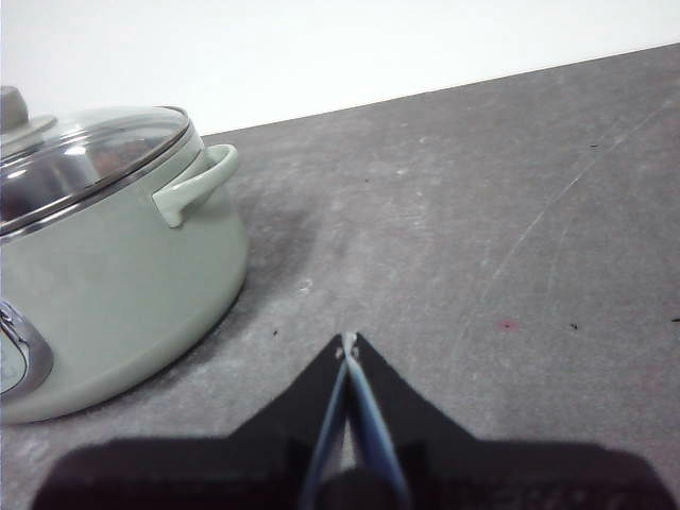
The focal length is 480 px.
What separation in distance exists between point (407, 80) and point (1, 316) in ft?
2.077

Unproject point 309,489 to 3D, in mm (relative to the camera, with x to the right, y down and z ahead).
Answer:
(-6, 37, 75)

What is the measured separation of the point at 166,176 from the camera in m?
0.300

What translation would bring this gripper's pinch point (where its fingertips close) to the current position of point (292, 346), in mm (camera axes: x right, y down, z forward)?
(-38, 38, 194)

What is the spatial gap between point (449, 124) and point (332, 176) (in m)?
0.168

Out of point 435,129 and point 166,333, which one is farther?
point 435,129

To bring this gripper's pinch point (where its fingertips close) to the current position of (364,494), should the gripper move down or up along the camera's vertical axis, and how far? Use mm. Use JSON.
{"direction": "down", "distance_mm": 24}

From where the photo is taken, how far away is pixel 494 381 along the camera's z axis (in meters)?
0.263

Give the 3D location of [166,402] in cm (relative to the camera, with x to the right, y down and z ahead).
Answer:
(-11.8, 9.7, 31.3)

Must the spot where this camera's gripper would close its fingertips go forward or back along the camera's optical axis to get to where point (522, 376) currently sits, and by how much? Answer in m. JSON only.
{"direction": "forward", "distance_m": 0.127}

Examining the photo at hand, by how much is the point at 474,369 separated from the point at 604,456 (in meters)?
0.225

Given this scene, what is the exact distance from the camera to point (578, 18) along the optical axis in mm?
652

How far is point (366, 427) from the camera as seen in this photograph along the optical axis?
9.7 cm

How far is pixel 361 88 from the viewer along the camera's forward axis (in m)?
0.758

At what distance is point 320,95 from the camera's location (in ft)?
2.542

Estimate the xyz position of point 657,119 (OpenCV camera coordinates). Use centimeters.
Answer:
(30.3, -13.2, 47.1)

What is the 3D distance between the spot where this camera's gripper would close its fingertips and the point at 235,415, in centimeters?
18.4

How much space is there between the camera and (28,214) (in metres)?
0.250

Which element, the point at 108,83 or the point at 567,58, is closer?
the point at 567,58

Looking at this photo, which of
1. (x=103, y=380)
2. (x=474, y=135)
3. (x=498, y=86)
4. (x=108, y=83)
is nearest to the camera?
(x=103, y=380)

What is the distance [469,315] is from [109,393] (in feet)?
0.765

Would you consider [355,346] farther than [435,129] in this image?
No

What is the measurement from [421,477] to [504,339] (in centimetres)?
24.1

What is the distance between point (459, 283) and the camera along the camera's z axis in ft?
1.114

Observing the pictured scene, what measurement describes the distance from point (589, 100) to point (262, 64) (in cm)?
47.7

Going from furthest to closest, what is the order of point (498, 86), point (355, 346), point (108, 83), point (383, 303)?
point (108, 83) > point (498, 86) > point (383, 303) > point (355, 346)

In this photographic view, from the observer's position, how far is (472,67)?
71.2 centimetres
